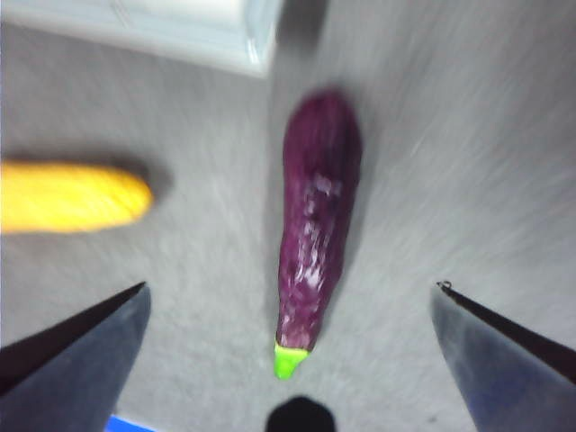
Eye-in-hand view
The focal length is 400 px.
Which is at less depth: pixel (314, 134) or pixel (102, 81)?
Pixel (314, 134)
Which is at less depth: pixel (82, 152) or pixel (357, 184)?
Pixel (357, 184)
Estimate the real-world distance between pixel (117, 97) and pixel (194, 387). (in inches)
8.0 in
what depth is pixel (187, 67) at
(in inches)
10.5 in
